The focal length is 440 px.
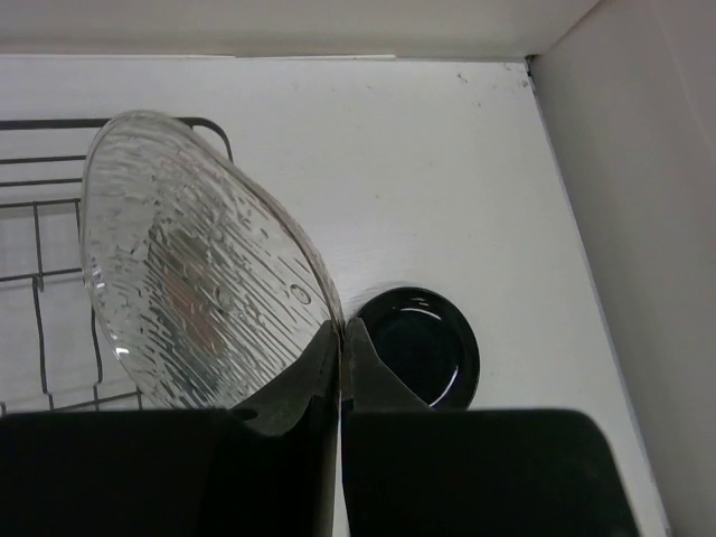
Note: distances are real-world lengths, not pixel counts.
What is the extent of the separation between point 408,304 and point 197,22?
1.159ft

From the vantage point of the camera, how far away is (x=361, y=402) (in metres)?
0.079

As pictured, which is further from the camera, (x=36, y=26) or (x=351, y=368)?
(x=36, y=26)

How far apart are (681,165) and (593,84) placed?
160 millimetres

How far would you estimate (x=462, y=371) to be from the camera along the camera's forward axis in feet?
1.499

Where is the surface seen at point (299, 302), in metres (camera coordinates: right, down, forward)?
(-0.024, 0.012, 0.177)

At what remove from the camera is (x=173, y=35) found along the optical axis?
445 mm

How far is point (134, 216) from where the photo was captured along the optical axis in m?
0.185

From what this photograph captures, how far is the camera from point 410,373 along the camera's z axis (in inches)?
17.58

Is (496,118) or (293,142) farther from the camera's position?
(496,118)

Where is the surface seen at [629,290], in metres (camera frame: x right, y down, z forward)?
(0.350, 0.024, 0.570)

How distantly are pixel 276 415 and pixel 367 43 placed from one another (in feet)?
1.760

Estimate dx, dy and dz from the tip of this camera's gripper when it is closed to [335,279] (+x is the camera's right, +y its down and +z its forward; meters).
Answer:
(-0.021, -0.012, 0.306)

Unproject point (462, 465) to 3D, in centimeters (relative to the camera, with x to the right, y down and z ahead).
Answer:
(0.7, 1.4, 3.1)

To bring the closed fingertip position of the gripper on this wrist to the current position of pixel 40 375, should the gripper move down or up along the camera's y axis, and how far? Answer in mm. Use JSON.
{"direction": "down", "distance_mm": 66}

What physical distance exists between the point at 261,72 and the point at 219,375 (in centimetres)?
39.3

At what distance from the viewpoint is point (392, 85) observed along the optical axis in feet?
1.736

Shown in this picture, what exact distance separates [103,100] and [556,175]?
0.531 meters

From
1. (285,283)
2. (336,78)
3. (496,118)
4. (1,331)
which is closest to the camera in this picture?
(285,283)

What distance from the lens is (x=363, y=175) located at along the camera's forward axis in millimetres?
490

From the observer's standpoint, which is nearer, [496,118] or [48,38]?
[48,38]

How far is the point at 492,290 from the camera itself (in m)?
0.509

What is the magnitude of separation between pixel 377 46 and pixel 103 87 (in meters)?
0.304

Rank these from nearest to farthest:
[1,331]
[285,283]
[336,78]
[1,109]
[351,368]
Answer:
[351,368], [285,283], [1,331], [1,109], [336,78]

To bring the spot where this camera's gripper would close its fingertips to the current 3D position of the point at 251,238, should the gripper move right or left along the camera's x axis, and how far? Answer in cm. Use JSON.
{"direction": "left", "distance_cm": 3.8}

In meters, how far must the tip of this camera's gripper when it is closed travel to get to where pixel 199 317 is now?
0.074

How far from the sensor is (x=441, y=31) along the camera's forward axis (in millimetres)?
531
